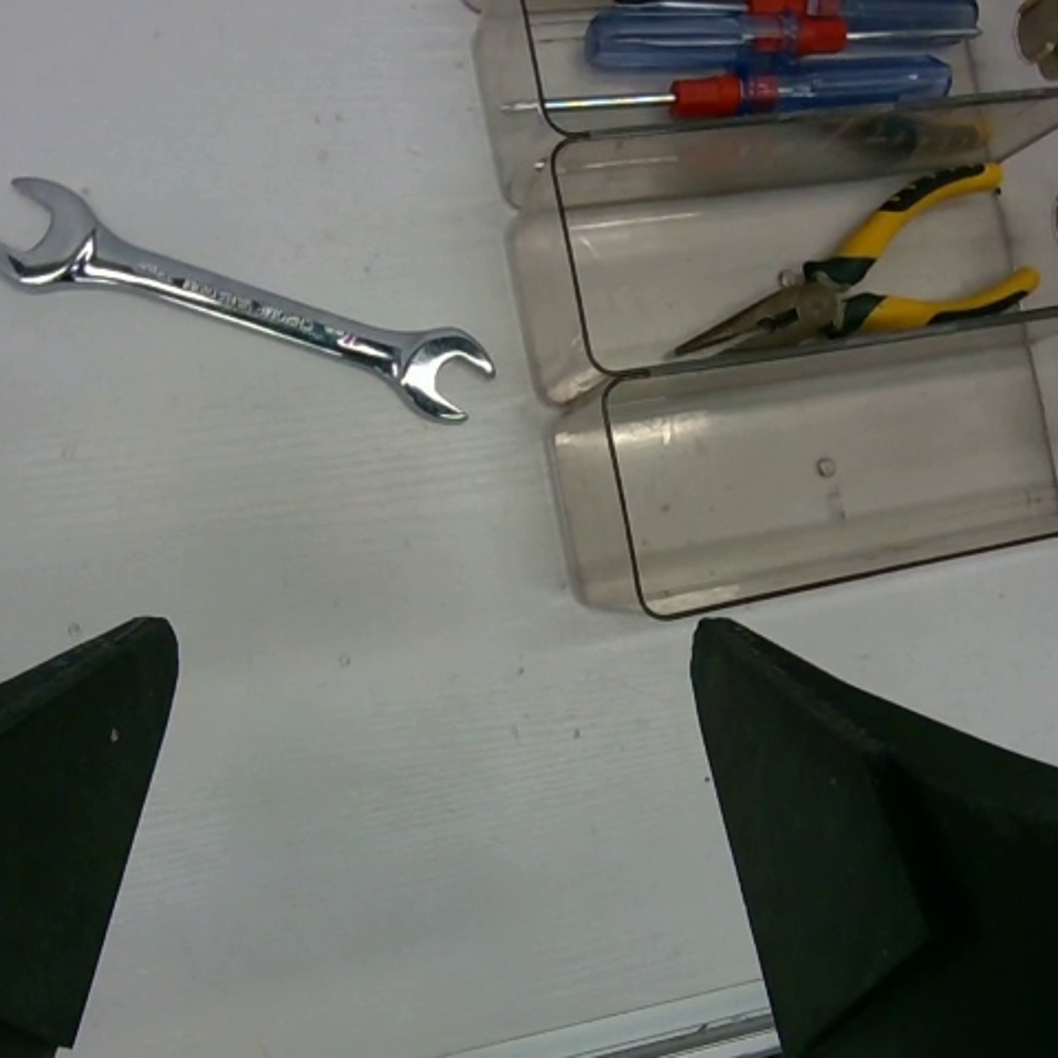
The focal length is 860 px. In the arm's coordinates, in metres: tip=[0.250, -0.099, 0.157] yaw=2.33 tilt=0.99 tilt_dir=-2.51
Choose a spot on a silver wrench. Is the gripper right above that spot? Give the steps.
Silver wrench: pixel (234, 298)
Going straight down, the gripper lands at: (364, 628)
Offset right in the picture ≈ -0.048 m
Offset up in the picture ≈ 0.117 m
Picture right, in the arm's axes = (cos(yaw), sin(yaw)) = (cos(2.33), sin(2.33)) = (-0.688, 0.725)
Picture up, in the arm's axes = (-sin(yaw), cos(yaw)) = (-0.725, -0.688)
Move = offset right × picture right + offset up × picture up = -0.048 × (-0.688, 0.725) + 0.117 × (-0.725, -0.688) = (-0.052, -0.115) m
New position = tip + move = (0.250, -0.099) + (-0.052, -0.115) = (0.198, -0.214) m
Distance to move = √((-0.052)² + (-0.115)²) = 0.126 m
Lined up (within 0.02 m)? 0.126 ≥ 0.02, so no
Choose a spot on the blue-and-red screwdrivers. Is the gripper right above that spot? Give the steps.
Blue-and-red screwdrivers: pixel (792, 87)
Going straight down, the gripper lands at: (364, 628)
Offset right in the picture ≈ 0.161 m
Offset up in the picture ≈ 0.209 m
Picture right, in the arm's axes = (cos(yaw), sin(yaw)) = (cos(2.33), sin(2.33)) = (-0.688, 0.725)
Picture up, in the arm's axes = (-sin(yaw), cos(yaw)) = (-0.725, -0.688)
Move = offset right × picture right + offset up × picture up = 0.161 × (-0.688, 0.725) + 0.209 × (-0.725, -0.688) = (-0.262, -0.027) m
New position = tip + move = (0.250, -0.099) + (-0.262, -0.027) = (-0.012, -0.126) m
Distance to move = √((-0.262)² + (-0.027)²) = 0.263 m
Lined up (within 0.02 m)? 0.263 ≥ 0.02, so no
